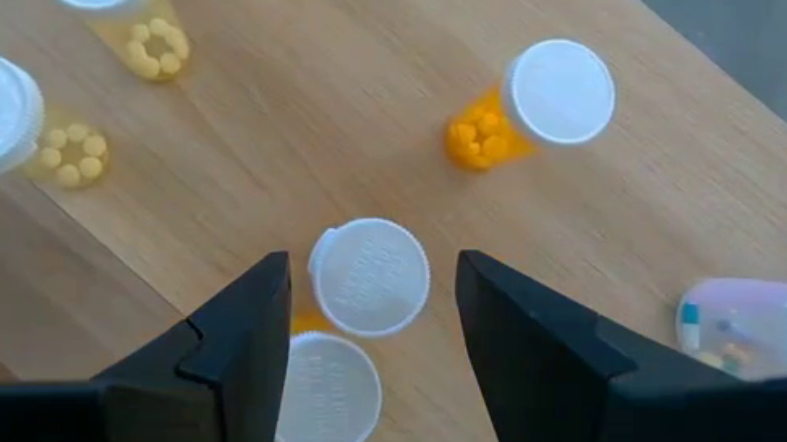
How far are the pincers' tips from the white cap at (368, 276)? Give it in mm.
7 mm
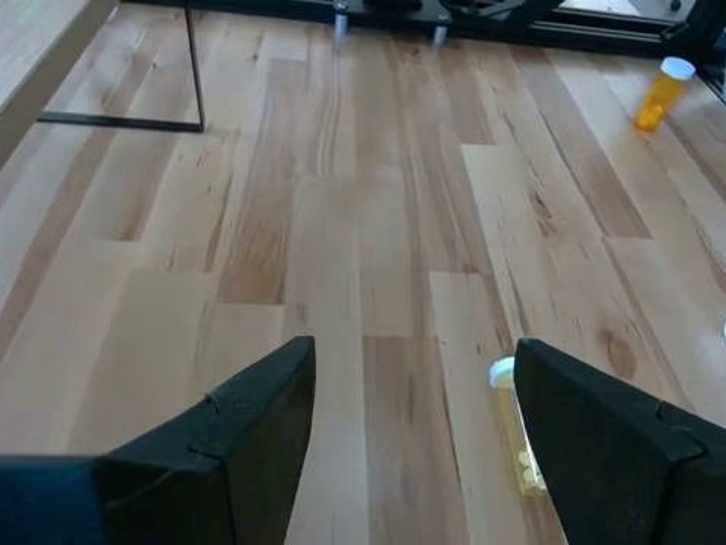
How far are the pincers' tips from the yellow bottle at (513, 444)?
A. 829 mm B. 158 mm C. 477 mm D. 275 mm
B.
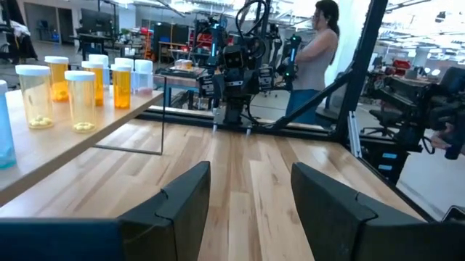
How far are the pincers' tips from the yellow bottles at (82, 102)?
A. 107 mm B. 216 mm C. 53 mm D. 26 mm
B.
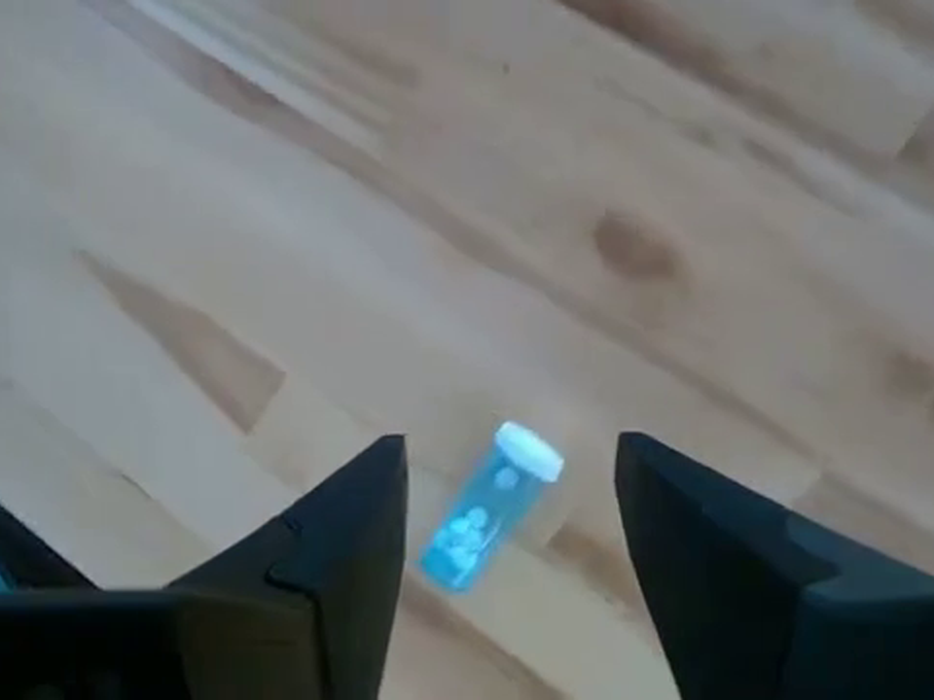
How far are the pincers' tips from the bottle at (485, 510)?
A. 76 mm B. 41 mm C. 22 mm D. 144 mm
D.
